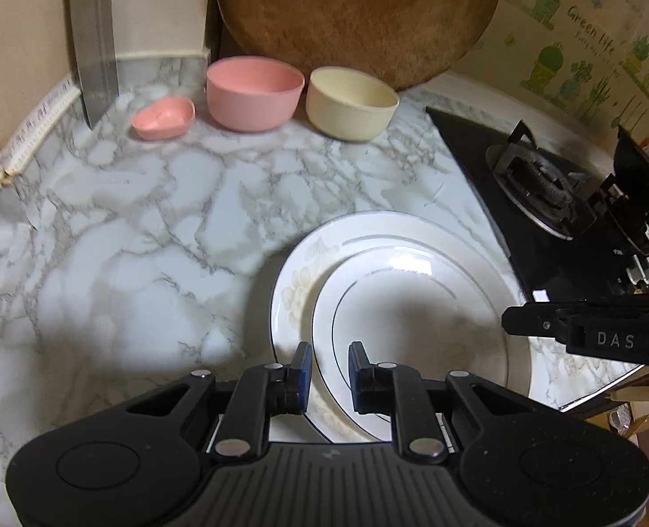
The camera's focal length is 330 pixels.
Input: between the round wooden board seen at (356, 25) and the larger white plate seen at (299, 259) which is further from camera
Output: The round wooden board.
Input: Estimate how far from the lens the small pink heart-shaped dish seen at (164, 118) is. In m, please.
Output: 0.323 m.
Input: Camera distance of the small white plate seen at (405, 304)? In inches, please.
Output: 9.5 in.
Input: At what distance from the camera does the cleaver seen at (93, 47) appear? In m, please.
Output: 0.243 m.
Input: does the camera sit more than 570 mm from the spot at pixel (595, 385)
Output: Nope.
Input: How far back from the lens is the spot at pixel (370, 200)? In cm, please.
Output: 32.8 cm.
